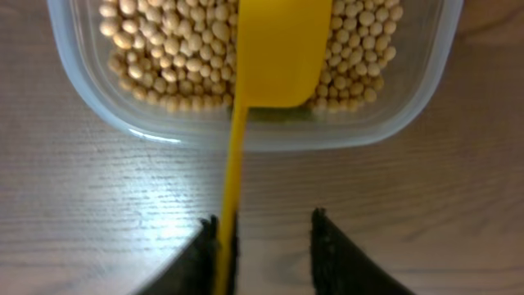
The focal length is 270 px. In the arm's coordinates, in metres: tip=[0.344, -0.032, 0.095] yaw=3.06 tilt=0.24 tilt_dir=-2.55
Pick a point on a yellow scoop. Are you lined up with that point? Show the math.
Yellow scoop: at (282, 24)
Spot straight below the gripper: (233, 154)
Error right in the image ~ 0.016 m
Error up in the image ~ 0.078 m
Image right, in the arm's axes = (cos(yaw), sin(yaw)) = (cos(3.06), sin(3.06)) = (-0.997, 0.082)
Image up, in the arm's axes = (-sin(yaw), cos(yaw)) = (-0.082, -0.997)
Move = error right * image right + error up * image up = 0.016 * (-0.997, 0.082) + 0.078 * (-0.082, -0.997) = (-0.022, -0.076) m
Goal = tip + move = (0.344, -0.032) + (-0.022, -0.076) = (0.322, -0.108) m
Length of the move = sqrt((-0.022)**2 + (-0.076)**2) = 0.079 m
Lined up (within 0.02 m)? 0.079 >= 0.02, so no
